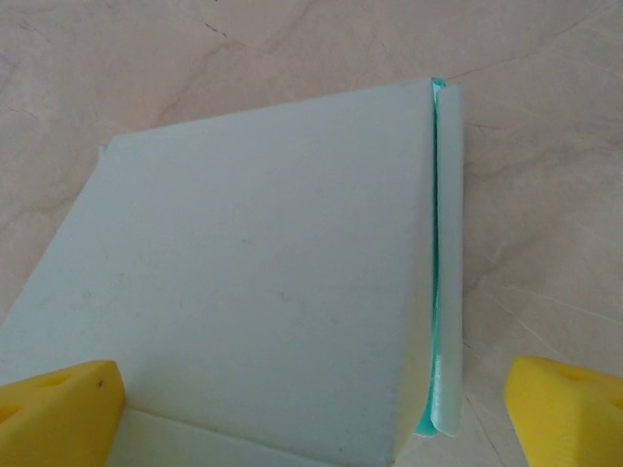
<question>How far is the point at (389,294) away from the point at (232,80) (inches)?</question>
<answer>6.1 in or so.</answer>
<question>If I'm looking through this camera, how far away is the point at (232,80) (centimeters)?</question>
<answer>Looks like 19.7 cm.</answer>
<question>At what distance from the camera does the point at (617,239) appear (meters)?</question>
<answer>Somewhere near 0.124 m.</answer>
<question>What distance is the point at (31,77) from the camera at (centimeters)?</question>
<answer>Around 28.1 cm.</answer>
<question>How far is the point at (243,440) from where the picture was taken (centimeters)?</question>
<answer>8.1 cm from the camera.</answer>
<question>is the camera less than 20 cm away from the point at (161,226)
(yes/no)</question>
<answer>Yes.</answer>
